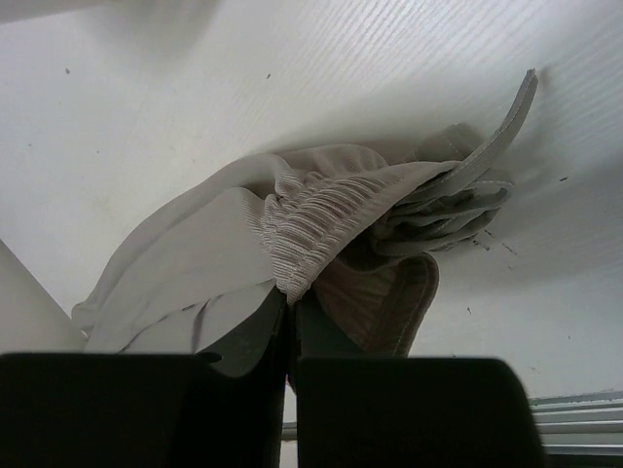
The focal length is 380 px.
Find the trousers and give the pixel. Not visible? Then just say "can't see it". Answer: [195, 263]
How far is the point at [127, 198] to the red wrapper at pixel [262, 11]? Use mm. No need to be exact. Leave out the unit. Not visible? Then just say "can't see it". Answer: can't see it
